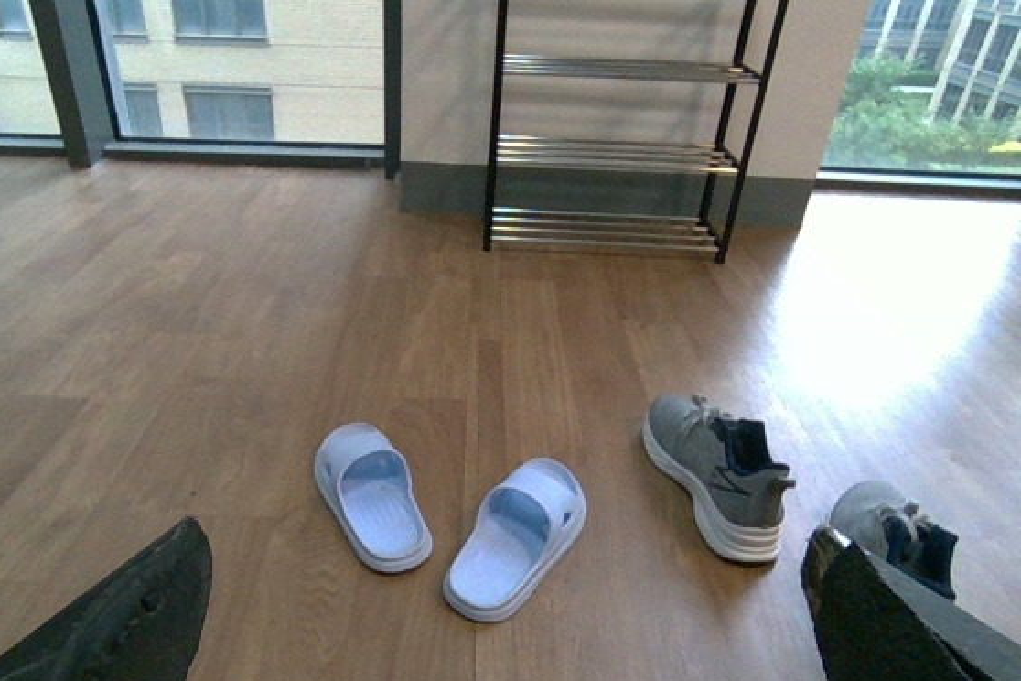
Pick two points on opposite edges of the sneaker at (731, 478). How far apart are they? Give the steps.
Actual span ≈ 22.4 cm
Endpoints: (675, 395), (779, 548)
Span in the image = sqrt((779 - 675)^2 + (548 - 395)^2) = 185 px
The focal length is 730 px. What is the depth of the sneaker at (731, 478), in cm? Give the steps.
Distance = focal length * actual span / span in the image = 730 * 22.4 / 185 = 88.4 cm
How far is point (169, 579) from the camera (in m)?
0.09
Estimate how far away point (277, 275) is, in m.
1.40
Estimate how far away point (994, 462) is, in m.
0.94
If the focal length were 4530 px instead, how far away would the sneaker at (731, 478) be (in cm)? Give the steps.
Distance = focal length * actual span / span in the image = 4530 * 22.4 / 185 = 548.5 cm
